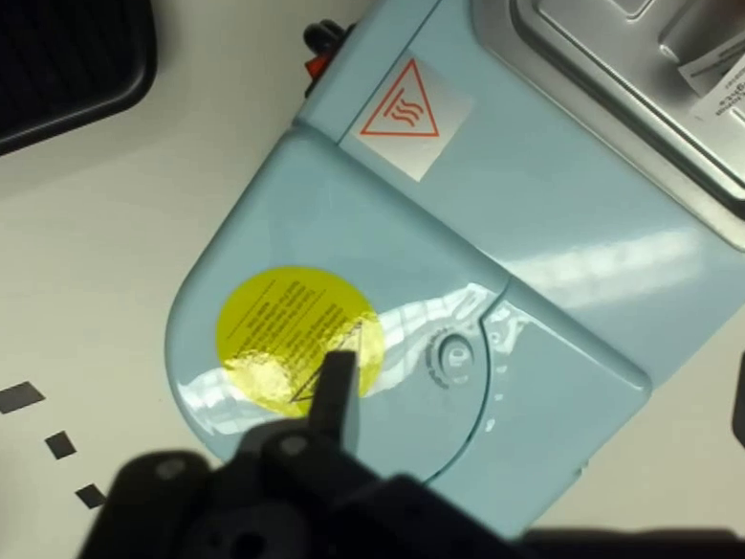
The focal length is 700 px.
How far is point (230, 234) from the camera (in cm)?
25.2
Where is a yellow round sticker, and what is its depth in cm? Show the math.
Position in the image: (295, 314)
Edges: (221, 363), (375, 314)
Size in the image = √((375 - 221)² + (363 - 314)²) = 162 px
True size ≈ 6.3 cm
Depth = focal length × true size / size in the image = 700 × 6.3 / 162 = 27.2 cm
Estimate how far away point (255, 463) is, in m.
0.115
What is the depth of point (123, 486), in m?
0.104
